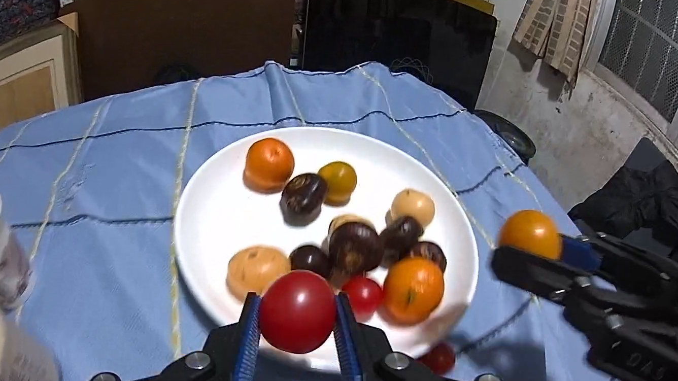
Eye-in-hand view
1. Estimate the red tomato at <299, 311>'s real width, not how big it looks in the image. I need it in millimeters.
About 27 millimeters.
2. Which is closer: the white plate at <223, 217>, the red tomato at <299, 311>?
The red tomato is closer to the camera.
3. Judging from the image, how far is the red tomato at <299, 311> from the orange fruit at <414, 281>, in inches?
It comes to 4.8 inches.
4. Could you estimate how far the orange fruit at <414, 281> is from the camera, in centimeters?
19.7 centimeters or so.
